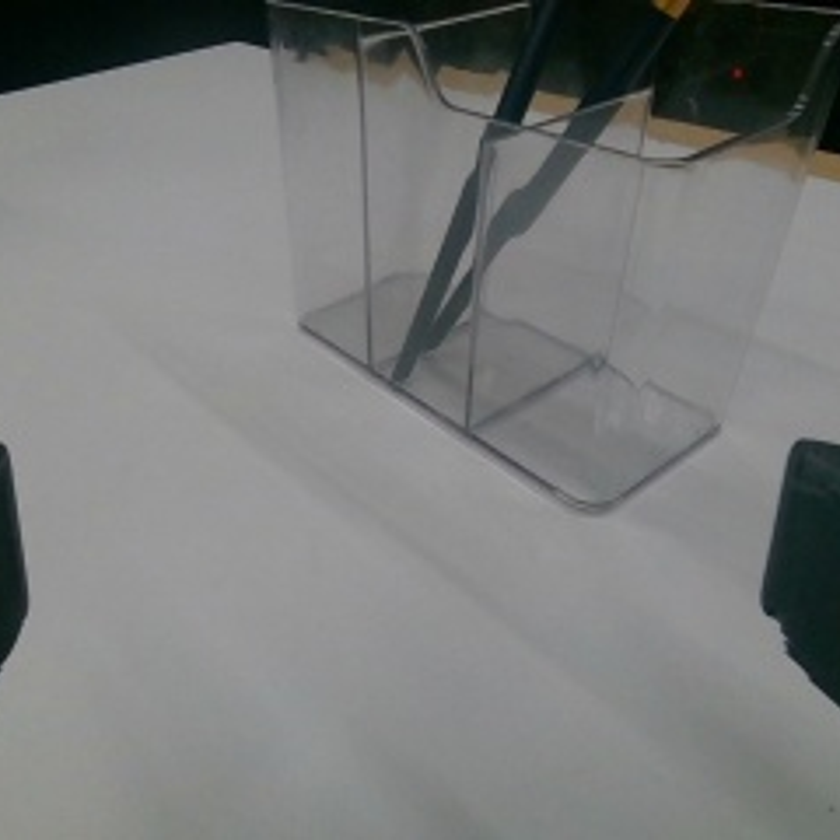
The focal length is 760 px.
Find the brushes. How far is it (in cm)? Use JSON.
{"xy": [516, 215], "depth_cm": 16.2}
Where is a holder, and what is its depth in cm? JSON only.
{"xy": [537, 264], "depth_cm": 16.3}
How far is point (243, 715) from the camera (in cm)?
14.9
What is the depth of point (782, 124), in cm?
14.4
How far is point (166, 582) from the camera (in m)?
0.177
